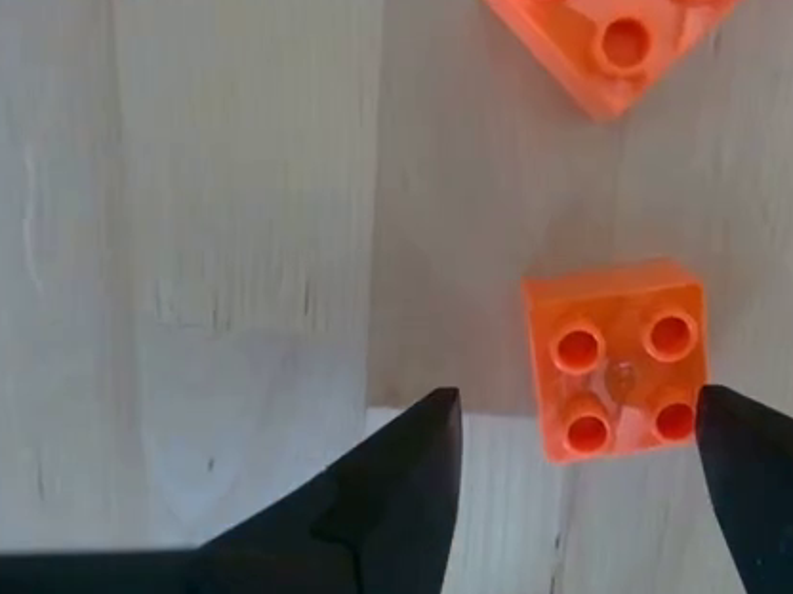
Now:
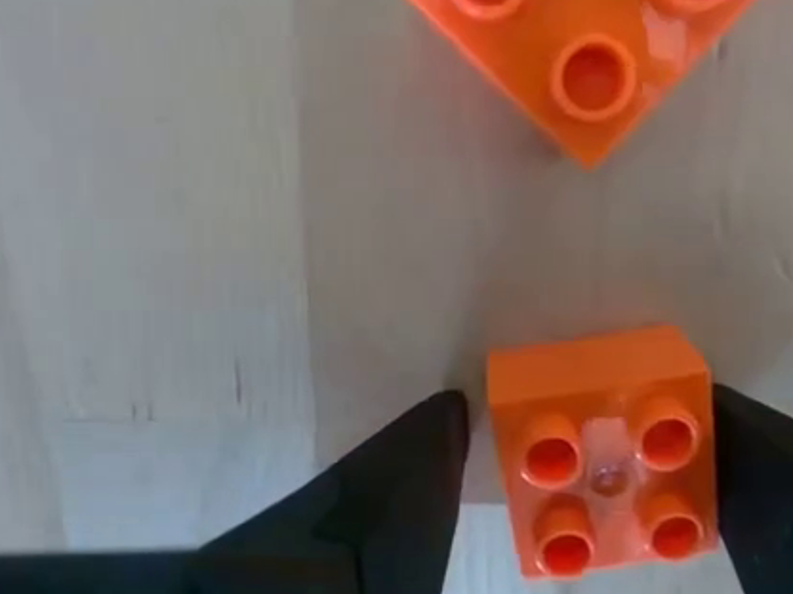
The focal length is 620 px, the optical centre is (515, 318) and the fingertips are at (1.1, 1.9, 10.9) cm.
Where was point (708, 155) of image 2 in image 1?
[705, 121]
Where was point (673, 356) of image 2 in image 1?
[675, 272]
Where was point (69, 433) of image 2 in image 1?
[157, 335]
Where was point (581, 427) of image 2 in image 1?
[601, 326]
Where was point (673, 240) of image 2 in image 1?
[677, 190]
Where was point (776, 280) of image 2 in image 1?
[757, 230]
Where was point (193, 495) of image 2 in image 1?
[256, 398]
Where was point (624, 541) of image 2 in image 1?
[633, 425]
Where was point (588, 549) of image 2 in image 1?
[605, 430]
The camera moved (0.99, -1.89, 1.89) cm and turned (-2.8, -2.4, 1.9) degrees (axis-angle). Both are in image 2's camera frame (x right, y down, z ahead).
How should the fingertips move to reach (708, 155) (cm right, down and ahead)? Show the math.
Same point in image 1: (705, 121)
Lens distortion: small
Without the rotation = (705, 121) rotated by (2.8, 2.4, -1.9) degrees = (730, 77)
Shift in y = 77 - 155 = -78 px
Pixels from centre = 77 - 318 = -241 px
Depth = (focal length · move down - pixels from centre · move ahead) / shift = (620 · (-1.89) - (-241) · 1.89) / (-78) = (-1171.8 - (-455.49)) / (-78) = -716.31 / (-78) = 9.2 cm
Right of the camera = (x - centre x) · depth / focal length = (708 - 515) · 9.2 / 620 = 2.9 cm
Down from the camera = (y - centre y) · depth / focal length = (155 - 318) · 9.2 / 620 = -2.4 cm
Offset = (right, down, depth) - fingertips = (2.9, -2.4, 9.2) - (1.1, 1.9, 10.9) = (1.8, -4.3, -1.7) cm
Would closing now pinch that exact spot? no
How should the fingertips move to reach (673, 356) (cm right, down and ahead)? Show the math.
Same point in image 1: (675, 272)
Lens distortion: small
Without the rotation = (675, 272) rotated by (2.8, 2.4, -1.9) degrees = (702, 235)
Shift in y = 235 - 356 = -121 px
Pixels from centre = 235 - 318 = -83 px
Depth = (focal length · move down - pixels from centre · move ahead) / shift = (620 · (-1.89) - (-83) · 1.89) / (-121) = (-1171.8 - (-156.87)) / (-121) = -1014.93 / (-121) = 8.4 cm
Right of the camera = (x - centre x) · depth / focal length = (673 - 515) · 8.4 / 620 = 2.1 cm
Down from the camera = (y - centre y) · depth / focal length = (356 - 318) · 8.4 / 620 = 0.5 cm
Offset = (right, down, depth) - fingertips = (2.1, 0.5, 8.4) - (1.1, 1.9, 10.9) = (1.0, -1.4, -2.5) cm
Would closing now pinch that exact spot? no
